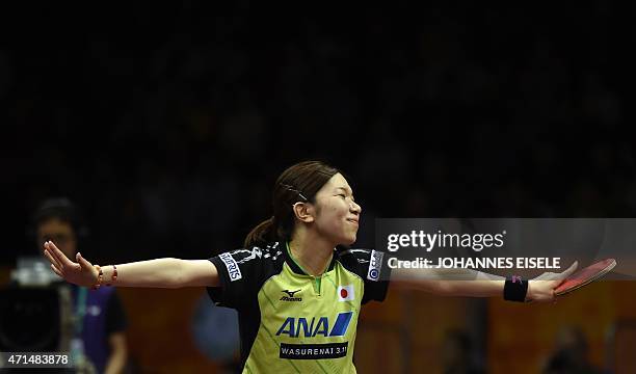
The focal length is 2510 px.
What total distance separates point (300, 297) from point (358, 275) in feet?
1.43

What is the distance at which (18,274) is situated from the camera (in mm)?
12898

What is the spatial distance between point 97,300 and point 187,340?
10.8 feet

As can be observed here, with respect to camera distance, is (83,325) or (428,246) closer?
(428,246)

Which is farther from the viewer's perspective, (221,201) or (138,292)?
(221,201)

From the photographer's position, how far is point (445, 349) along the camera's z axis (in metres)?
17.4

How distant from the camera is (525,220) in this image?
12.3 metres

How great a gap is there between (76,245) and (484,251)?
3729 millimetres

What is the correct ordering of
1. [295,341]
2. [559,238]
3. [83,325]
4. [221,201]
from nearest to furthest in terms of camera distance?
[295,341] → [559,238] → [83,325] → [221,201]

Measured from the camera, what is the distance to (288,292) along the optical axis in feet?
34.7

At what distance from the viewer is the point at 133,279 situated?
33.0ft

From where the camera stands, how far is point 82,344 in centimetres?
1452

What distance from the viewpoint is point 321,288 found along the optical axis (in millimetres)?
10672

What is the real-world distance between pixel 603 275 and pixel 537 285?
1.93 ft

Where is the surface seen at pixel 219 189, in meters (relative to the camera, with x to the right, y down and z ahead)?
(-0.83, 0.02, 21.16)

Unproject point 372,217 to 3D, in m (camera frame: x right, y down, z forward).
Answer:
(0.43, 0.24, 19.62)

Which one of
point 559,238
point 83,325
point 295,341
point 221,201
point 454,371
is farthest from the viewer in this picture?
point 221,201

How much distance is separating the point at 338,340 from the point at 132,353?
24.4 feet

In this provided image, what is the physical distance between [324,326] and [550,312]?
6851mm

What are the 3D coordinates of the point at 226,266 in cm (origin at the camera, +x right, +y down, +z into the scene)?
(-39, 34, 1057)

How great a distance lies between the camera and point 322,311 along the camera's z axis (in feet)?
34.6

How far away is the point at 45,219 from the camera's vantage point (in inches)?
572

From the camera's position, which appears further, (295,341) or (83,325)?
(83,325)
